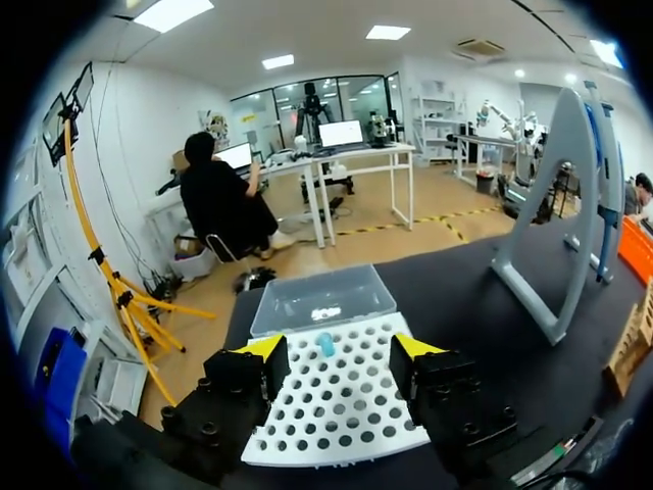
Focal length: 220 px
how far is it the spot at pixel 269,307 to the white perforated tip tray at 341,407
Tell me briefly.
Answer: About 15.2 centimeters.
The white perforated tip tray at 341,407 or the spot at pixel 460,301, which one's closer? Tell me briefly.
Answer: Going with the white perforated tip tray at 341,407.
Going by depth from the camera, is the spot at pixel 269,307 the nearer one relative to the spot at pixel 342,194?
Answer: yes
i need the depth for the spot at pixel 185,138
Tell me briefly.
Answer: 224.3 centimeters, roughly.
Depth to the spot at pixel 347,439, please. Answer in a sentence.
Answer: Its depth is about 10.6 centimeters.
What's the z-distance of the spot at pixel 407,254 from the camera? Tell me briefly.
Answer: Depth: 161.0 centimeters.
